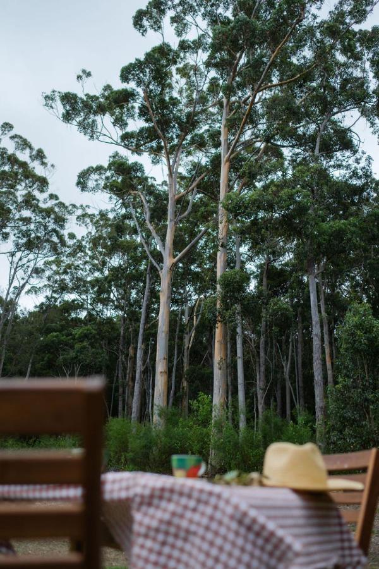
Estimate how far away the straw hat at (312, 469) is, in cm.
140.2
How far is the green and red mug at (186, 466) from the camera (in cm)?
165.2
